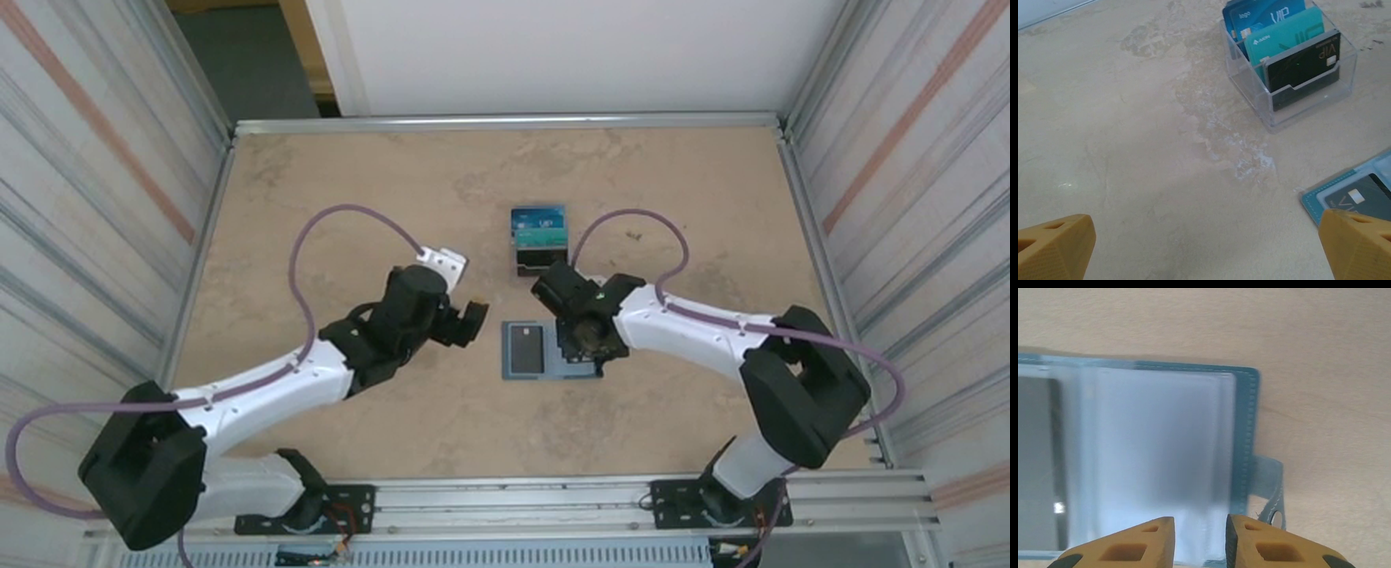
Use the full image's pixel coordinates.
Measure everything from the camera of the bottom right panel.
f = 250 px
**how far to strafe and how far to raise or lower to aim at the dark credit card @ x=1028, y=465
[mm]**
Slide 84 millimetres to the left and 7 millimetres up.

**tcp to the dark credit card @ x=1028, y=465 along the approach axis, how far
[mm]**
Still 31 millimetres.

